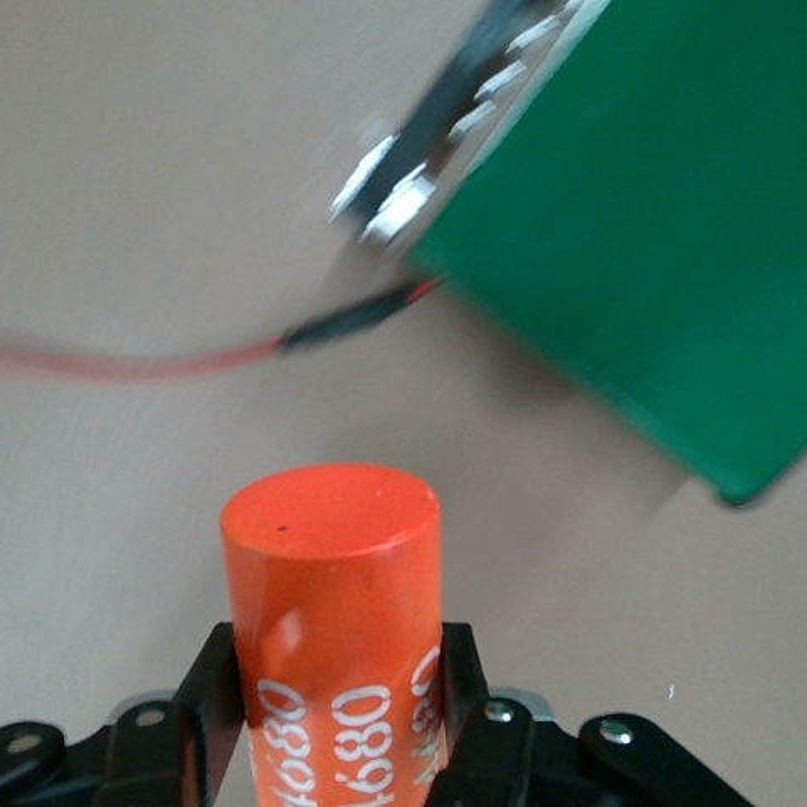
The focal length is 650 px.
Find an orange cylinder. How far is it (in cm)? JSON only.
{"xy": [330, 545], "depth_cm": 12.1}
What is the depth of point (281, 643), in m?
0.13
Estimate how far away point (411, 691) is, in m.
0.13
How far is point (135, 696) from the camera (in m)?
0.34
